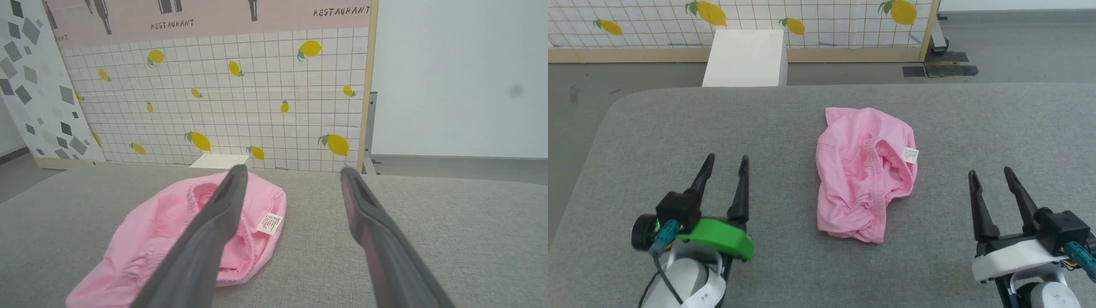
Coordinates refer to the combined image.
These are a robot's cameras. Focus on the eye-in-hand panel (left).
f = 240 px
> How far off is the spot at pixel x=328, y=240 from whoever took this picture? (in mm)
About 281 mm from the camera.
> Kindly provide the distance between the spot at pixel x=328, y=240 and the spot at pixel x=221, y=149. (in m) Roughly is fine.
Just about 0.72 m.
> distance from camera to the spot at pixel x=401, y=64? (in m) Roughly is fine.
Approximately 0.79 m.
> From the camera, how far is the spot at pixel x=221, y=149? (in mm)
I'd estimate 937 mm.
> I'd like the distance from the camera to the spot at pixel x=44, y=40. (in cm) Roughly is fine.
Roughly 90 cm.
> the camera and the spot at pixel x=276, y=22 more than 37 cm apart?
yes
